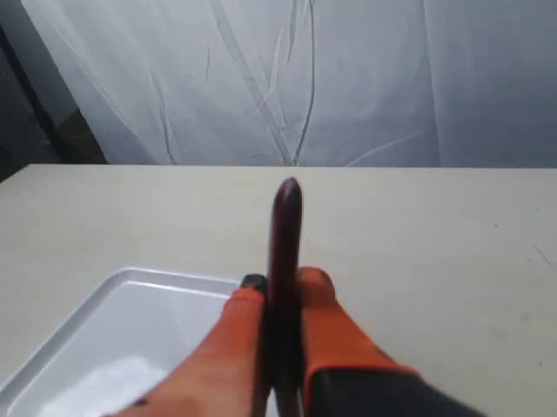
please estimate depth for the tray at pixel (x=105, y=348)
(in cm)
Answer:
40.2 cm
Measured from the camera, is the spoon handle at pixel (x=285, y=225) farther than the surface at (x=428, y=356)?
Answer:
nope
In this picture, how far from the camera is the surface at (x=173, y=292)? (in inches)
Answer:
17.5 in
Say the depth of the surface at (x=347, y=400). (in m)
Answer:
0.062 m
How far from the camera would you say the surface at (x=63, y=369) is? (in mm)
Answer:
395 mm
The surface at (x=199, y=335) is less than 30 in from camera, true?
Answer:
yep
